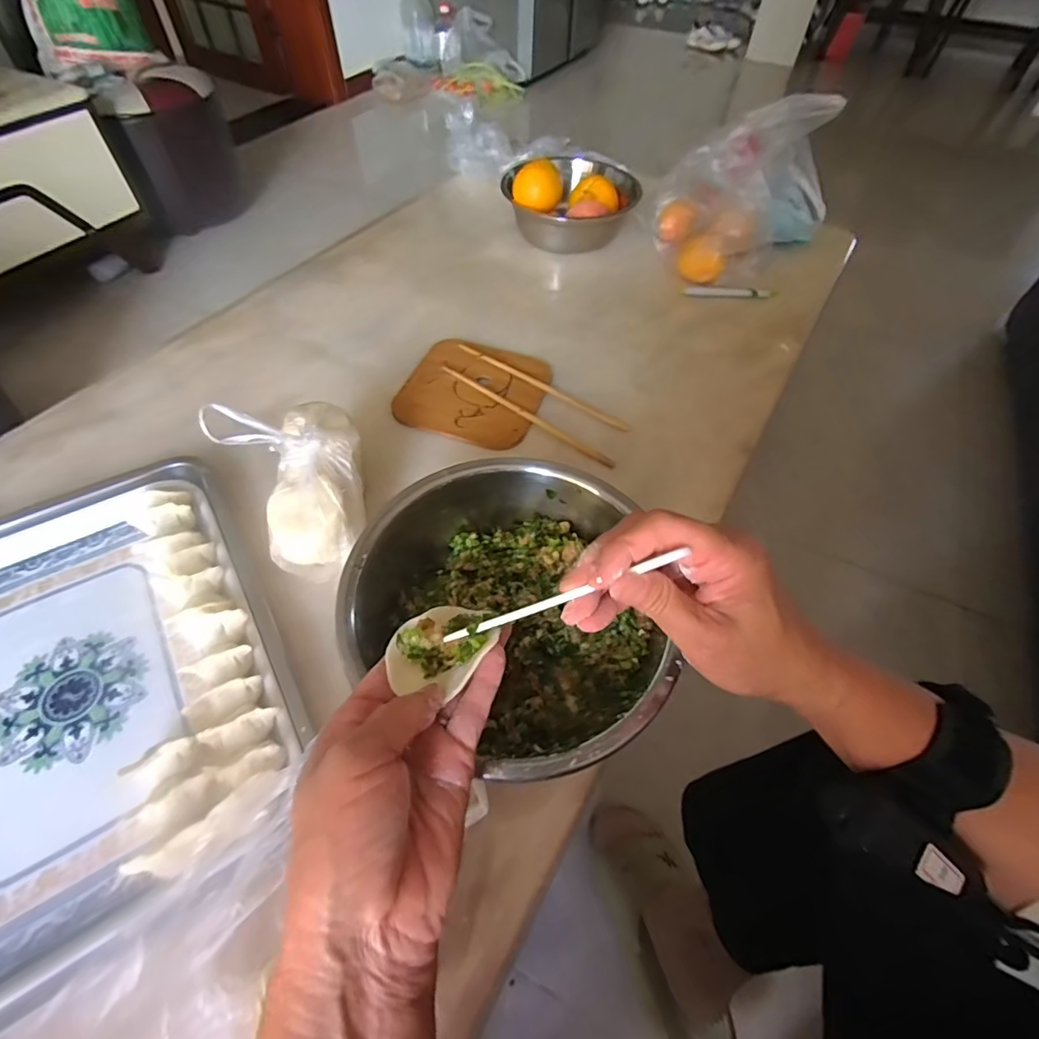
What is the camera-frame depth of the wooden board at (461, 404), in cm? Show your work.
Edges: (409, 375), (538, 412)
True size across the view ≈ 15.8 cm
Size in the image = √((538 - 409)² + (412 - 375)²) = 134 px
Focal length ≈ 510 px
Distance from the camera = focal length · true size / size in the image = 510 · 15.8 / 134 = 60.1 cm
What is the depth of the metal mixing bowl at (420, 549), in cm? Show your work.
Edges: (338, 654), (680, 654)
True size across the view ≈ 26.1 cm
Size in the image = 680 - 338 = 342 px
Distance from the camera = focal length · true size / size in the image = 510 · 26.1 / 342 = 38.9 cm
